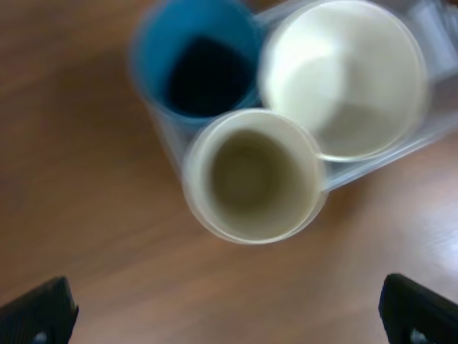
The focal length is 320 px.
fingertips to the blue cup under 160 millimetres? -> nope
